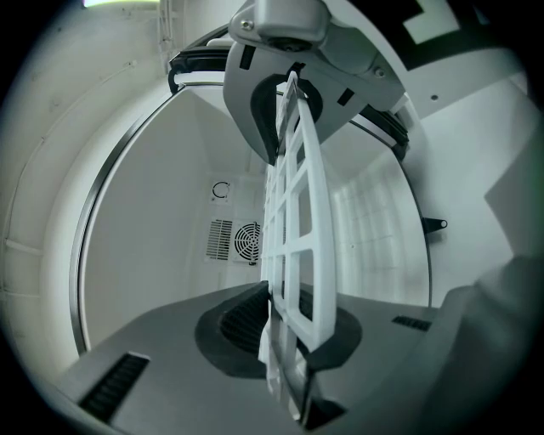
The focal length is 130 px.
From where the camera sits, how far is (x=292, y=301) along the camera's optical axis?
0.069 m

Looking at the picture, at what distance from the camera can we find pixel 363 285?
0.726ft

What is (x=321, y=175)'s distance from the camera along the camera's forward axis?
0.063 meters

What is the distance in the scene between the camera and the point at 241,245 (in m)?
0.276

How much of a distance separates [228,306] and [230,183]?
0.303 metres

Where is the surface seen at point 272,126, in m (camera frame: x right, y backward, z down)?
(0.000, -0.094, -0.076)

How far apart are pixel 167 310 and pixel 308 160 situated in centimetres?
10.8

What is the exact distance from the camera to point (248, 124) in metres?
0.080

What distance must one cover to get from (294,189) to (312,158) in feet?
0.087

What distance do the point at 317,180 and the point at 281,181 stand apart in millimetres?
56

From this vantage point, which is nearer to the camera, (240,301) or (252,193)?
(240,301)

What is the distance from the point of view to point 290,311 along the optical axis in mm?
65

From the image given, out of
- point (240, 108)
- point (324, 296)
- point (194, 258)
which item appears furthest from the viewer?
point (194, 258)

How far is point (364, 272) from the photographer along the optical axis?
0.745 feet

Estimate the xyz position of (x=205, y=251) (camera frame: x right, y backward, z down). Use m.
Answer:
(-0.145, -0.253, 0.074)

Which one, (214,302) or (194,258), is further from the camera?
(194,258)

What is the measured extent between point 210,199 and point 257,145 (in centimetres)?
23.7

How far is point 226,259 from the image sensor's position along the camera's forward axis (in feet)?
0.854

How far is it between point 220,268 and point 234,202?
156mm

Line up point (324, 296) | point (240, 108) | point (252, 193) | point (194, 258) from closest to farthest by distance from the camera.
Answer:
1. point (324, 296)
2. point (240, 108)
3. point (194, 258)
4. point (252, 193)

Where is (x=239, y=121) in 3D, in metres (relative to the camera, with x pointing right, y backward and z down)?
(-0.025, -0.080, -0.071)

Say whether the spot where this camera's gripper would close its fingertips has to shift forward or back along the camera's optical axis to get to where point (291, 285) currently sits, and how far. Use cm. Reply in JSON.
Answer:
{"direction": "back", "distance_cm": 3.8}

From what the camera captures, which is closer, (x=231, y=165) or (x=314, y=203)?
(x=314, y=203)

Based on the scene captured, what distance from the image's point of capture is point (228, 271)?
25.5cm

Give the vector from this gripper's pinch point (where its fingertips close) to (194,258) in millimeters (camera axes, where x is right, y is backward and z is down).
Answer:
(-175, -132, 34)

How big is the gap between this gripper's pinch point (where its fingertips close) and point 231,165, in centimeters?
26.9
